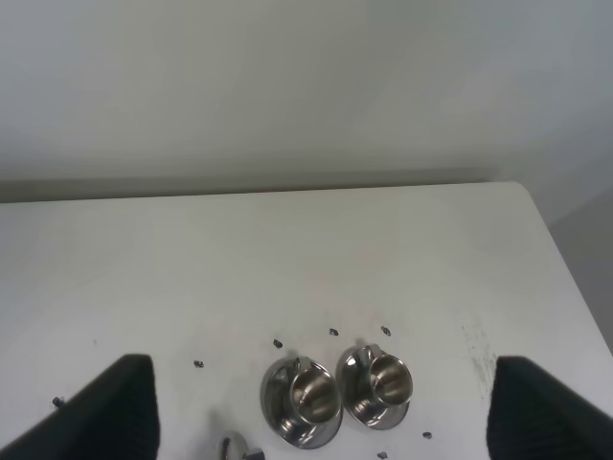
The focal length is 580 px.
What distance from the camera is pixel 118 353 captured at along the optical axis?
560mm

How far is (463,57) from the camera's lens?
70.1 cm

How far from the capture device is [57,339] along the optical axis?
1.776 ft

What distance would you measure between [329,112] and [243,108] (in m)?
0.117

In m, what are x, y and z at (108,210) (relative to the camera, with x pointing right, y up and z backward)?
(-0.218, 0.026, -0.628)

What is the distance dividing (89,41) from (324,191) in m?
0.367

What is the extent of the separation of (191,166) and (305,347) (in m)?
0.270

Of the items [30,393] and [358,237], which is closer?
[30,393]

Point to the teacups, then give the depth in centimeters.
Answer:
(308,387), 60.7 centimeters

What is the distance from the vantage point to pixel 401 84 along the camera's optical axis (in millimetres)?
714

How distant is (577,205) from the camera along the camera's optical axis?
1407 mm

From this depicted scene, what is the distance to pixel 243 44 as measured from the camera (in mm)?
571

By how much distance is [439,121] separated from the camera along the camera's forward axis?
82.5cm

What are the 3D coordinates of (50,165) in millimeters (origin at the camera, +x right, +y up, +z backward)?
(-291, 77, -653)

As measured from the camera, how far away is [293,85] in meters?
0.653

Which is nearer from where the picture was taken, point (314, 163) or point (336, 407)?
point (336, 407)

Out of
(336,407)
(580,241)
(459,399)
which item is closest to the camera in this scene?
(336,407)

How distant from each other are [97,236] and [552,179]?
91.9 centimetres
